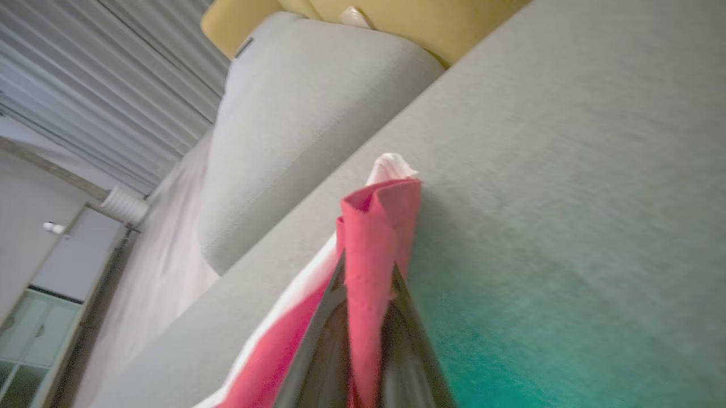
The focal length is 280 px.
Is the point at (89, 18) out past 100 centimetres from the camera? yes
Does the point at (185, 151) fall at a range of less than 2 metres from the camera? no
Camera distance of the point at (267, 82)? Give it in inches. approximately 28.4 inches
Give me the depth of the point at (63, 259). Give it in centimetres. approximately 190.8 centimetres
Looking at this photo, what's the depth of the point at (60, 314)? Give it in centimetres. approximately 171.3 centimetres
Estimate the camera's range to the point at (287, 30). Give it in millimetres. approximately 1071 millimetres
